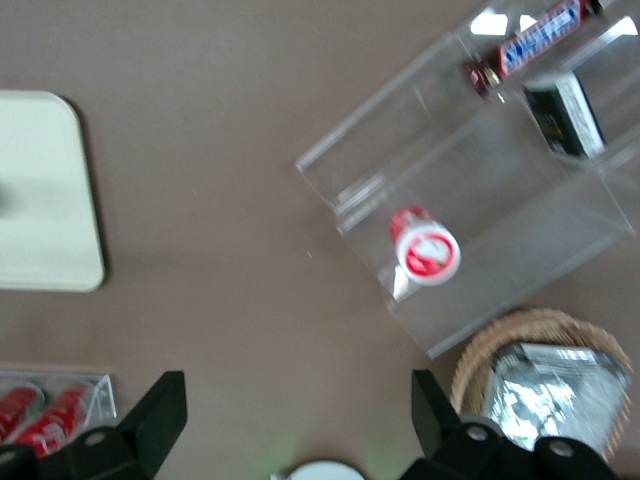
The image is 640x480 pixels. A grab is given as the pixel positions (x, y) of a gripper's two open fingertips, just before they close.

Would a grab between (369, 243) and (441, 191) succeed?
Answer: No

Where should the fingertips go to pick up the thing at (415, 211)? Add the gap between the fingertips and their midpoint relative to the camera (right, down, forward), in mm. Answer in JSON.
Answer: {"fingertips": [[389, 264], [455, 224]], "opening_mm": 74, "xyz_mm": [95, 4, 376]}

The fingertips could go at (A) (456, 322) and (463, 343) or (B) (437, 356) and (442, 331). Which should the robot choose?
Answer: B

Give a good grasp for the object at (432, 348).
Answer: [[426, 360], [462, 320]]

